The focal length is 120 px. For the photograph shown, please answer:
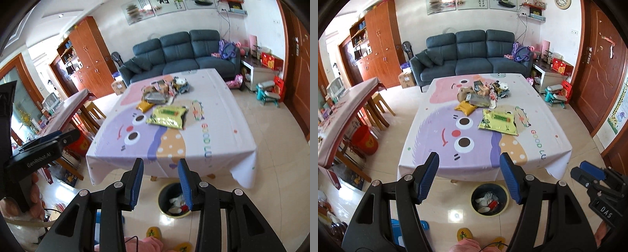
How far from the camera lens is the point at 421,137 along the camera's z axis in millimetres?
470

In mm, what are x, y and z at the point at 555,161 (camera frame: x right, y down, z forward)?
(383, 173, 415)

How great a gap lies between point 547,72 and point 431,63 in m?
2.102

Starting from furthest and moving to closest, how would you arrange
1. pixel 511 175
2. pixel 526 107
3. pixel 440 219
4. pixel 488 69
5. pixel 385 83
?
pixel 385 83
pixel 488 69
pixel 440 219
pixel 526 107
pixel 511 175

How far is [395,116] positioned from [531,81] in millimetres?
2537

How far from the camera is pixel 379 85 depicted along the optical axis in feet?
3.750

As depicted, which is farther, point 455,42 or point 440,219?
point 455,42

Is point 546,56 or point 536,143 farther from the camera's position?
point 546,56

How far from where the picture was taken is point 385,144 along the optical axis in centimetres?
131.9

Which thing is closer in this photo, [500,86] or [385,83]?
[500,86]

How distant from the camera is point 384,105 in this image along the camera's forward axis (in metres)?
1.514

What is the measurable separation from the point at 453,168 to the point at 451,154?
0.167 ft

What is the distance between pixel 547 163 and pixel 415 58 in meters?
2.283

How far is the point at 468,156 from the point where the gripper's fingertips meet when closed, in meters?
0.278

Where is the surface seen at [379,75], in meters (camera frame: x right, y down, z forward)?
(-2.447, -1.304, 2.312)

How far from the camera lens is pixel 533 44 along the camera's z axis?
2.217 metres

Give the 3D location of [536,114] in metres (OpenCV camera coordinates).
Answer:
(0.323, -0.044, 0.519)

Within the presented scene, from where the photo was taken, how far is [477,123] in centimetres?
50.4

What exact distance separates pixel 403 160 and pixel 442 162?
0.532 feet

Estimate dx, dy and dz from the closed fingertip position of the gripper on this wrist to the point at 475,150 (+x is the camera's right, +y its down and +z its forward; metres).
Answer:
(0.018, 0.058, 0.283)

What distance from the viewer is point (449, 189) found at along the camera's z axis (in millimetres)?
945

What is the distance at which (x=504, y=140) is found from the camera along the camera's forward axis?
43.3 cm

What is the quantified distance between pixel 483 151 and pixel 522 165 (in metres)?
0.153

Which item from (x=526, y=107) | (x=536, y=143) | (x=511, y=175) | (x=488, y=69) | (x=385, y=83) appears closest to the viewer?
(x=511, y=175)

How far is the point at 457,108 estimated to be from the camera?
0.566m

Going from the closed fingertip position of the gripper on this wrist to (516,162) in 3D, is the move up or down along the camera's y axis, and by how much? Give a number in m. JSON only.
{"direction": "down", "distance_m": 0.096}

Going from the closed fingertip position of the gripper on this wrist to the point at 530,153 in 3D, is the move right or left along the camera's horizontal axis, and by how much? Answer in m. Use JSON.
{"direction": "right", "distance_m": 0.217}
